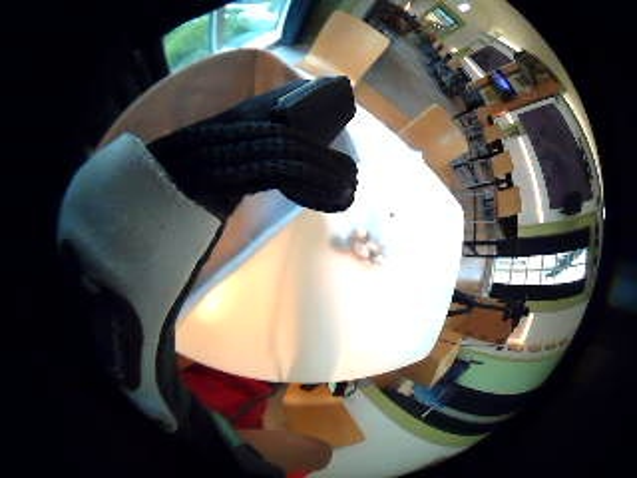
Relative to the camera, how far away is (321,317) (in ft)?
0.953

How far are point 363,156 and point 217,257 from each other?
1.284 ft

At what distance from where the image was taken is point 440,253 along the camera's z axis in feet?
1.470

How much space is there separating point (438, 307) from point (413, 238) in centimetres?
33.1

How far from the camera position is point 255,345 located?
0.769 feet

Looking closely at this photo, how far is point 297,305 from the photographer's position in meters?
0.275

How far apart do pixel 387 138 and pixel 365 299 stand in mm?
461

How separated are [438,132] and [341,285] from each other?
0.880m

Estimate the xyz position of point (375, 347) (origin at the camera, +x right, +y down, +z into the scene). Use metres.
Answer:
(0.143, 0.326, 0.332)

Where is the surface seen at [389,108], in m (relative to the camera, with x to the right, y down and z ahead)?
(0.846, -1.564, 1.480)

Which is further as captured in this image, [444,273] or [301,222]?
[444,273]

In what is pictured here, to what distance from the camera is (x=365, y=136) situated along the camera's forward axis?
363mm

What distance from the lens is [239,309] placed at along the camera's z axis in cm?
23.6

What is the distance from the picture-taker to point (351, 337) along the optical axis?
31.0 cm

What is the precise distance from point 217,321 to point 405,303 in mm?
467

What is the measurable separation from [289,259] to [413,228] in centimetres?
35.4

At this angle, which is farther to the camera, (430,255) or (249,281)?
(430,255)

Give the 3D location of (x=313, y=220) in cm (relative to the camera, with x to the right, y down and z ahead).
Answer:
(-2.0, -1.9, 29.8)

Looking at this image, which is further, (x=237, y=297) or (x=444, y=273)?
(x=444, y=273)

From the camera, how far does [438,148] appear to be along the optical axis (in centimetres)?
63.4

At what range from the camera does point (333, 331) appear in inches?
11.69
